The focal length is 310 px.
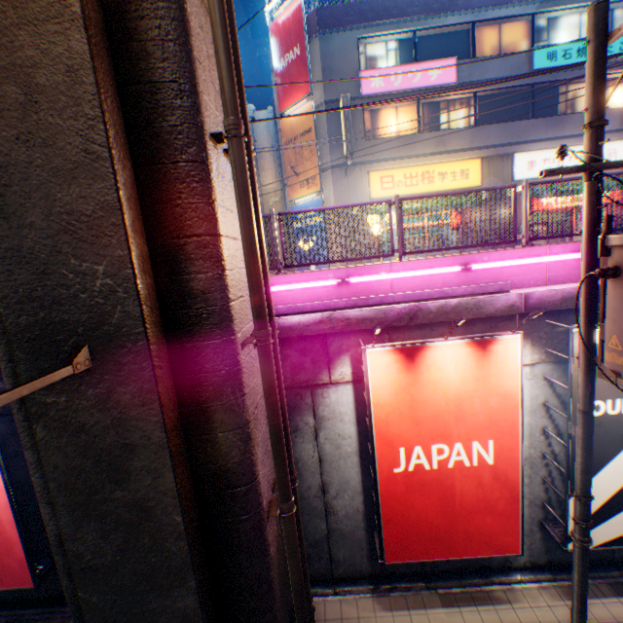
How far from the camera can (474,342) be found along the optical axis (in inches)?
209

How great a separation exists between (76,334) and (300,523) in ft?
14.5

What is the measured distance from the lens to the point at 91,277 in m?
3.23

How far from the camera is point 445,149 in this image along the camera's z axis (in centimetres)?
1549

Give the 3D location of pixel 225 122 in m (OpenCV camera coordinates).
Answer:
(-1.01, -2.22, 3.66)

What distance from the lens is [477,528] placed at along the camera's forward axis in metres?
5.89

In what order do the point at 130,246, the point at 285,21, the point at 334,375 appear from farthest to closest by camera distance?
the point at 285,21
the point at 334,375
the point at 130,246

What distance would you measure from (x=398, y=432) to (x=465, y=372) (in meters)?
1.60

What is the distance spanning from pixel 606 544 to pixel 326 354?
637 cm

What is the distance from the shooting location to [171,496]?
3.63 meters

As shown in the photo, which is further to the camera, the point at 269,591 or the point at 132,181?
the point at 269,591

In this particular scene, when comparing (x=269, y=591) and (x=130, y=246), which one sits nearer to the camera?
(x=130, y=246)

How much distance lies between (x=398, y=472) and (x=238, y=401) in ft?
11.9

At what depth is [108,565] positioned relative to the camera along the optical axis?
380 centimetres

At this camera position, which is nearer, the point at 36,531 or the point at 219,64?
the point at 219,64

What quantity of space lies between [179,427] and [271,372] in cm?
128

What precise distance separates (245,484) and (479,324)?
4.87 metres

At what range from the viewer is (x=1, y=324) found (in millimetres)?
3752

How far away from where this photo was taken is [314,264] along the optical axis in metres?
6.64

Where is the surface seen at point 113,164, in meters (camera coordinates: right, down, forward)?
(-1.95, -1.45, 3.06)

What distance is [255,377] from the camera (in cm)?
462

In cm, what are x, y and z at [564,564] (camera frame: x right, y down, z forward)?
(546, 546, 674)

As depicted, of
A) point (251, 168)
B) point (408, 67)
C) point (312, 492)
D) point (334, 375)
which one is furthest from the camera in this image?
point (408, 67)
